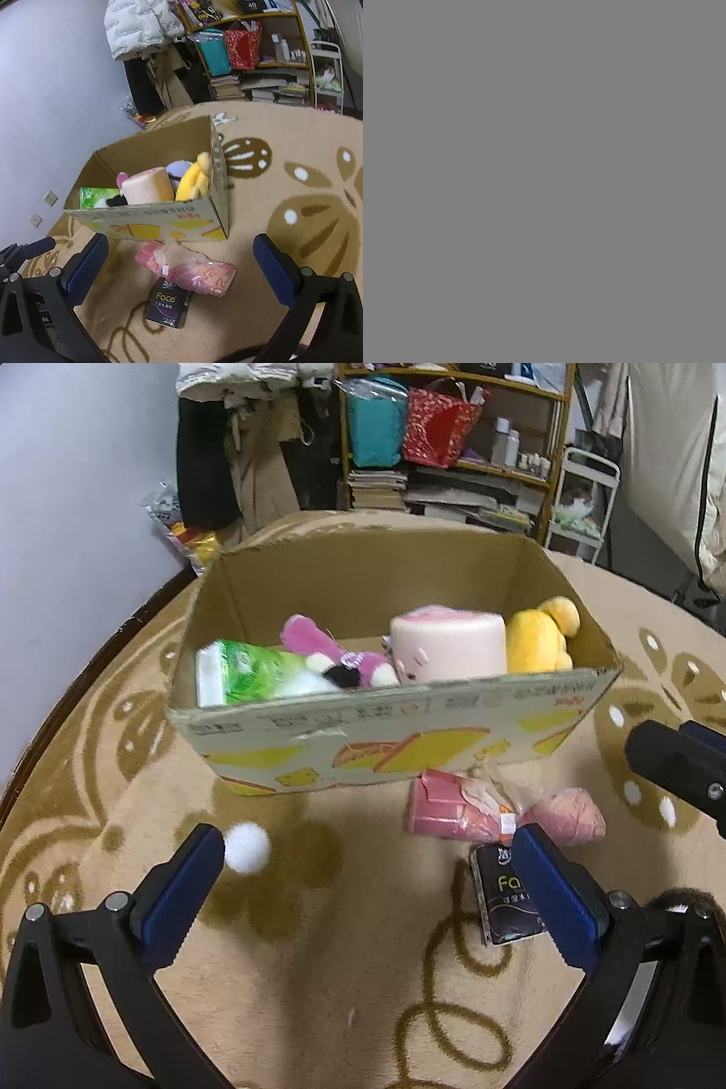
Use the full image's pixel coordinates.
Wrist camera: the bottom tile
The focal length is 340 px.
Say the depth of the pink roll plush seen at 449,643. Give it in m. ~0.163 m
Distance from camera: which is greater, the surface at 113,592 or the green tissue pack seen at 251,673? the surface at 113,592
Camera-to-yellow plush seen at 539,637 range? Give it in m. ~0.184 m
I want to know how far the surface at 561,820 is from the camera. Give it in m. ~0.183 m
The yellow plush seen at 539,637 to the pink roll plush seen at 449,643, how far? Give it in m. ~0.068 m
